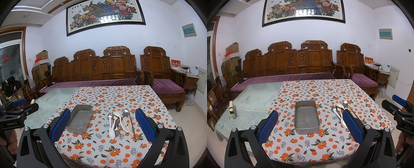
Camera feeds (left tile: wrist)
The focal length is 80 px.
closer to camera (the armchair at pixel (x=165, y=84) vs the empty rectangular metal tin at pixel (x=80, y=119)): the empty rectangular metal tin
pixel (x=104, y=48) compared to the fork at pixel (x=116, y=130), nearer: the fork at pixel (x=116, y=130)
camera-to-pixel (x=70, y=51) distance: 1669 millimeters
